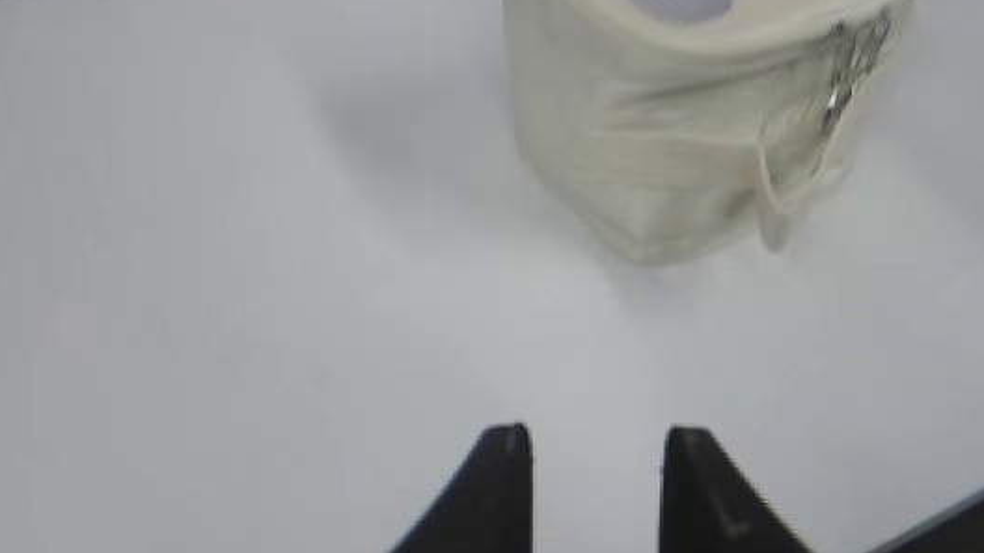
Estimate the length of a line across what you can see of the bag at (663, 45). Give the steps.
True size ≈ 19.2 cm
Edge pixels: (505, 45), (895, 45)
Size in pixels = 895 - 505 = 390 px
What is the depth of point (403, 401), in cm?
41.8
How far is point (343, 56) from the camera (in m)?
0.594
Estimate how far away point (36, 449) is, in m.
0.402
